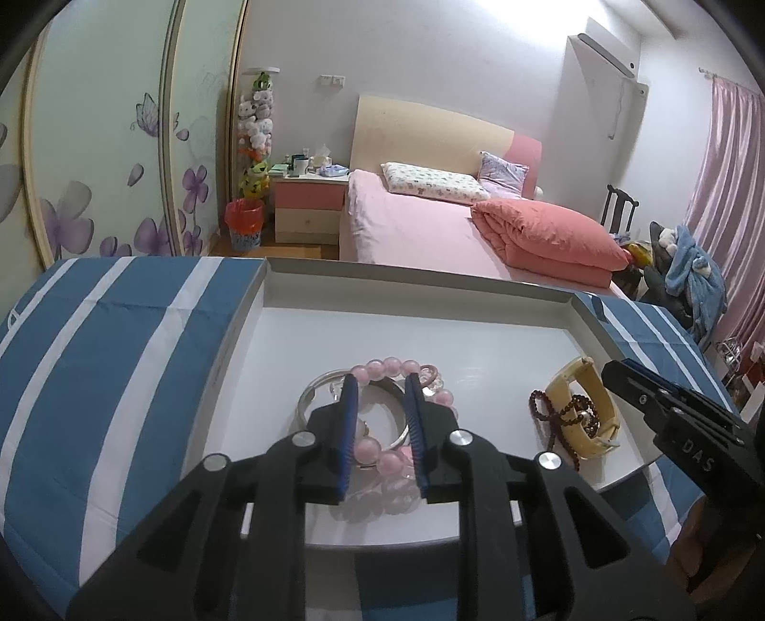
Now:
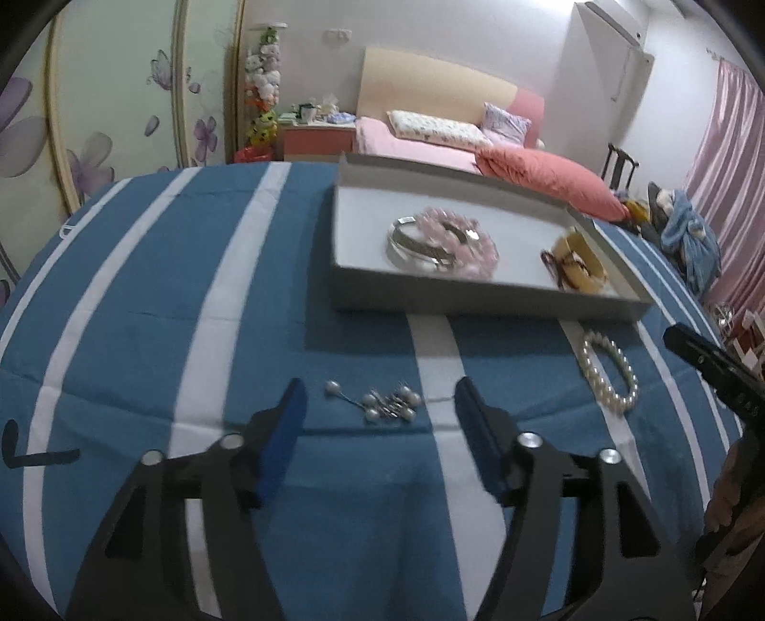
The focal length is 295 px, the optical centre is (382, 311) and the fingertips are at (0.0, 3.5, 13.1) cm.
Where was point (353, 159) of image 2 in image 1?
[282, 268]
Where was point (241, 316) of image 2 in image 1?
[119, 514]
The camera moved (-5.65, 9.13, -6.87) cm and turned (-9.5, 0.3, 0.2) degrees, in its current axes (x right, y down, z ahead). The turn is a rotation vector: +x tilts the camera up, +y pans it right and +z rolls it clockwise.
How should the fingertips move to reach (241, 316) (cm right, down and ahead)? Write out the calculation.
Match in image 1: (119, 514)
Lens distortion: too large to triangulate
Depth ≈ 16.4 cm
Right of the camera ≈ -8.5 cm
Down from the camera ≈ 0.3 cm
Offset = (right, down, depth) - fingertips = (-8.5, 0.3, 16.4) - (0.0, 3.5, 13.1) = (-8.5, -3.2, 3.3) cm
Would the fingertips close on that exact spot? no
